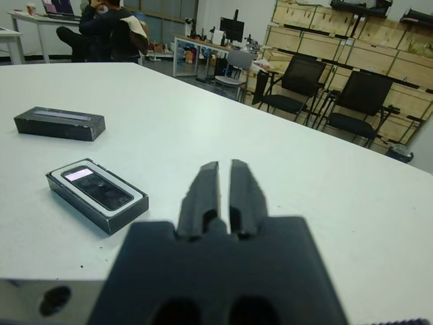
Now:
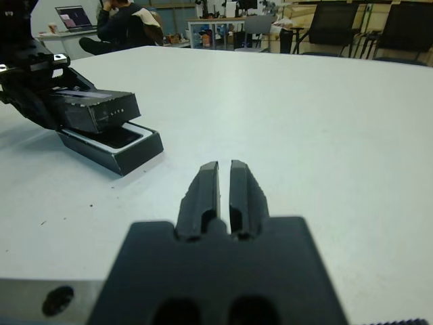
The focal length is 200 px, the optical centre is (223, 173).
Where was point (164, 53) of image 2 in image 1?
[151, 78]
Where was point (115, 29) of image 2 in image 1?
[99, 27]
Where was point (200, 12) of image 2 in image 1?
[188, 31]
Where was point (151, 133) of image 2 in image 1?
[141, 196]
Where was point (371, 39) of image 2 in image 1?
[331, 97]
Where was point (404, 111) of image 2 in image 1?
[340, 195]
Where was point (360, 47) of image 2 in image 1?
[322, 100]
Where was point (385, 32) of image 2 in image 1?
[344, 93]
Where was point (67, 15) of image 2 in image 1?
[49, 0]
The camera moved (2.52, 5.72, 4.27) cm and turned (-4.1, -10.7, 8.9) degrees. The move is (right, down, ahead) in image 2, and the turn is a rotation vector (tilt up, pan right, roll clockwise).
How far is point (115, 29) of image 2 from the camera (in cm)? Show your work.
Match in image 1: (99, 27)
Lens distortion: small
With the camera's turn undone = (99, 27) rotated by (4.1, 10.7, -8.9) degrees = (121, 38)
Shift in y = 38 - 29 = 9 px, too small to triangulate
Depth by eye ≈ 179.3 cm
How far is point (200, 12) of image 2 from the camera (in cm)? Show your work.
Match in image 1: (188, 31)
Lens distortion: small
With the camera's turn undone = (188, 31) rotated by (4.1, 10.7, -8.9) degrees = (202, 17)
Shift in y = 17 - 12 = 5 px, too small to triangulate
Depth by eye ≈ 328.0 cm
